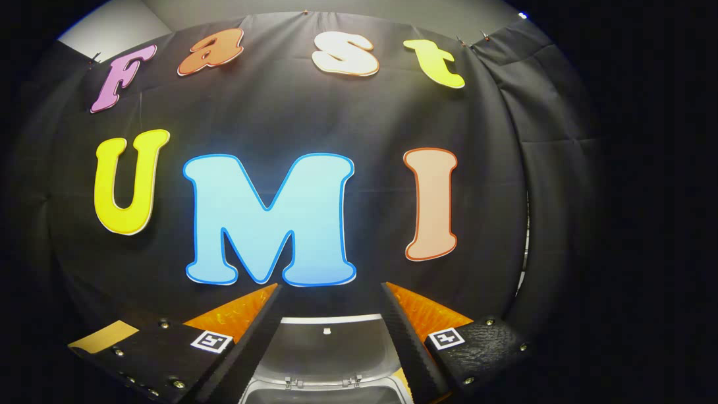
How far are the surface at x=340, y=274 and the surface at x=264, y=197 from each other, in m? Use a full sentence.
The vector from the surface at x=340, y=274 to the surface at x=264, y=197 has a length of 0.223 m.
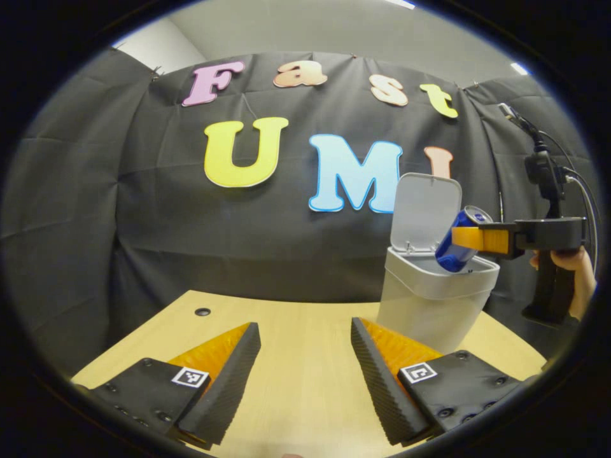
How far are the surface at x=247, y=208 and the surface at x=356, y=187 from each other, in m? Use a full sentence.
The vector from the surface at x=247, y=208 to the surface at x=356, y=187 has a length of 0.389 m.
